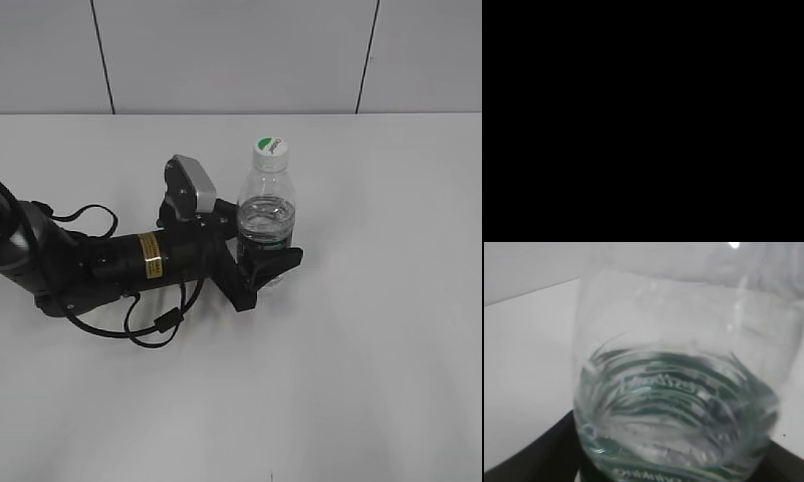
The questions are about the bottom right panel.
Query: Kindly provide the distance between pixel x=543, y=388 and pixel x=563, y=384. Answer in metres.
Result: 0.016 metres.
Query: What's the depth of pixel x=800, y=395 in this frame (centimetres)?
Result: 23.2 centimetres.
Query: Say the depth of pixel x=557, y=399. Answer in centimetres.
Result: 20.3 centimetres.
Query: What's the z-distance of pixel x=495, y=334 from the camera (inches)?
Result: 11.4 inches.
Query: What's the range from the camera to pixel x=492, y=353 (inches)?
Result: 10.0 inches.
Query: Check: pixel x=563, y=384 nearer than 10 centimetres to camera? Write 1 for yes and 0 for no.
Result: 0
